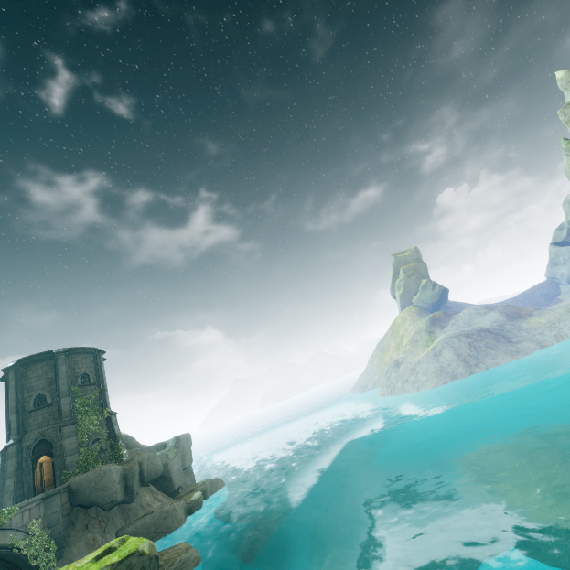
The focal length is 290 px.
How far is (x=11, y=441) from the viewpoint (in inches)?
819

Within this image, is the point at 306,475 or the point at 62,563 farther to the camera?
the point at 306,475

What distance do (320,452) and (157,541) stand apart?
37.3m

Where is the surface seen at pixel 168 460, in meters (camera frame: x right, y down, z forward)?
(-10.27, 15.59, 26.05)

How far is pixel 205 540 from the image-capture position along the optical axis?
2104 centimetres

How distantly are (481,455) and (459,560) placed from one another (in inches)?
377

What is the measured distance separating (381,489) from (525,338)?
75.4ft

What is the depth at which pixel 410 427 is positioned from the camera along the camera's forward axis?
3000 cm

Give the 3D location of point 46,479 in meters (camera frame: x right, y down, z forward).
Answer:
(-19.41, 15.89, 23.98)

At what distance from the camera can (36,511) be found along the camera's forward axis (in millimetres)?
16114

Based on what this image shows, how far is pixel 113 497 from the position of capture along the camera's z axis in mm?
19416

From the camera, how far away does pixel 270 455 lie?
62.0 meters

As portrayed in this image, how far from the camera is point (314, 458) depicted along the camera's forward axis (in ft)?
162

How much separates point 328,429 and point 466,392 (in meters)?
35.8

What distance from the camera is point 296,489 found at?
3528 cm

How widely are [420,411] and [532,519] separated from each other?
12.6 meters

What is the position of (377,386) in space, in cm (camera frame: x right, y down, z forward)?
(1780, 1958, 5634)

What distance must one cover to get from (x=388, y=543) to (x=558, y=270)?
53725 mm

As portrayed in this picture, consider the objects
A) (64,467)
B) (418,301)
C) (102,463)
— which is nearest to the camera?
(64,467)

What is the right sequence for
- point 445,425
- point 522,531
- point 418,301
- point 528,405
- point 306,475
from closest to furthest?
1. point 522,531
2. point 528,405
3. point 445,425
4. point 306,475
5. point 418,301

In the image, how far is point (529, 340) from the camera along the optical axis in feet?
106

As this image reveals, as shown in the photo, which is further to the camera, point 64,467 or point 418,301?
point 418,301
